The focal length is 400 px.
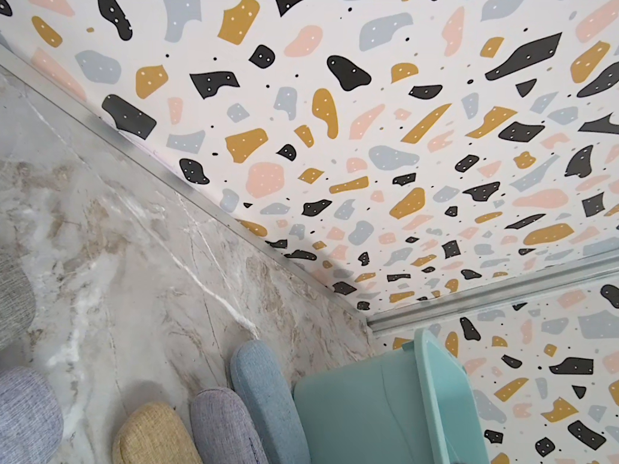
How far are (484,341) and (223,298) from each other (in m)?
0.55

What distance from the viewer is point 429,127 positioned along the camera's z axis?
468 mm

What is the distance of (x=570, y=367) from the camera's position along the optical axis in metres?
0.72

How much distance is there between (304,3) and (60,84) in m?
0.23

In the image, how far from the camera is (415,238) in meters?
0.65

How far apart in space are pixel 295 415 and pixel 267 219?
0.809 feet

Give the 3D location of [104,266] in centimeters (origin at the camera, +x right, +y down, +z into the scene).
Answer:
(-17.3, 2.7, 31.2)

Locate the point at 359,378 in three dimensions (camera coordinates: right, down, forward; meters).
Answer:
(0.052, 0.158, 0.464)

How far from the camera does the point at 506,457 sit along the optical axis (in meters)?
0.71

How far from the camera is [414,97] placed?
1.414ft

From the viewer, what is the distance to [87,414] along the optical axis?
25.8 centimetres

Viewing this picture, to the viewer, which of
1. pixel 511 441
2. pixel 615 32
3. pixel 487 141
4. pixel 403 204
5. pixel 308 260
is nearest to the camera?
pixel 615 32

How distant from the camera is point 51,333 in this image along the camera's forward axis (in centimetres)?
25.4

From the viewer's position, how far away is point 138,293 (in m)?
0.34

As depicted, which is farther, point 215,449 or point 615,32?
point 615,32

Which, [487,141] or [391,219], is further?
[391,219]

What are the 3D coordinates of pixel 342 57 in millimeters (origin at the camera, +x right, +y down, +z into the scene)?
(25, -145, 382)

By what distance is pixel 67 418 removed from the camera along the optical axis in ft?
0.80

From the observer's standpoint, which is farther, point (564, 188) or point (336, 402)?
point (564, 188)

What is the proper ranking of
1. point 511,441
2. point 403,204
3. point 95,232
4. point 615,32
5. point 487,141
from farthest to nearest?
point 511,441 → point 403,204 → point 487,141 → point 615,32 → point 95,232

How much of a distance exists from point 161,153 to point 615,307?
0.73 meters

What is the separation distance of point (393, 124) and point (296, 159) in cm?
11.0

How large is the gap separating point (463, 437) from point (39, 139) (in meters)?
0.60
